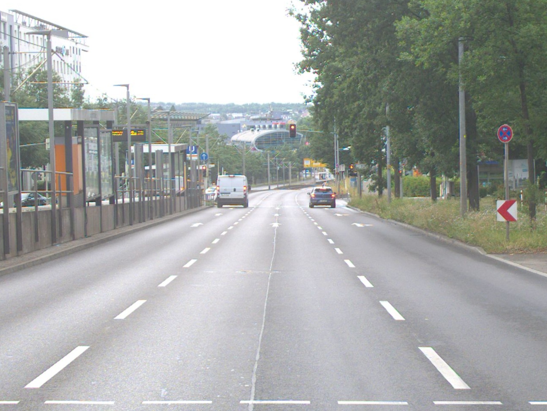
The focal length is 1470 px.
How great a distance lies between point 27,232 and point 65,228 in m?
4.86

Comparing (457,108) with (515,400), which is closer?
(515,400)

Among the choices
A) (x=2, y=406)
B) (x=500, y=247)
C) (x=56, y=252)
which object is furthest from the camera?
(x=500, y=247)

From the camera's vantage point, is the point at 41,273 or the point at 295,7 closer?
the point at 41,273

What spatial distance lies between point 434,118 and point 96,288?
27.0m

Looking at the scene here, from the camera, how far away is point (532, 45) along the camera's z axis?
3719 cm

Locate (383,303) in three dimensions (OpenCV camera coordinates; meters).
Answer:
(1.49, 1.32, 20.00)

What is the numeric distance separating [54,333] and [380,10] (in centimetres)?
2938

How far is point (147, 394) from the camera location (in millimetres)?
11086

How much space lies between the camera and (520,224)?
38012 millimetres

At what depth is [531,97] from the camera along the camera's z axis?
1500 inches

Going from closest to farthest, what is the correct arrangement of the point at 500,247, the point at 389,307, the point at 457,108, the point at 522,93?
the point at 389,307 → the point at 500,247 → the point at 522,93 → the point at 457,108

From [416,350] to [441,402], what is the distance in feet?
12.1

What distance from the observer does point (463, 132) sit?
46.6 m

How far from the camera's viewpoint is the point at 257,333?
15.8 m

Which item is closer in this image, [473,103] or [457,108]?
[473,103]

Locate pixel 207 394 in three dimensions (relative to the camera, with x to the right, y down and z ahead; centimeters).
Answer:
(-50, 144, 1123)

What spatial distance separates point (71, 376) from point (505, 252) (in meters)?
22.8

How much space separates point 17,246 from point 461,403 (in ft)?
64.6

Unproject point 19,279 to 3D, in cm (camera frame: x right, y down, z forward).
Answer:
(-426, 123, 2466)

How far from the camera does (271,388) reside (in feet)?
37.7

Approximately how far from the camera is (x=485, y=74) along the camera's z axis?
36.6 m

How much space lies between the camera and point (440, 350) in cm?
1420
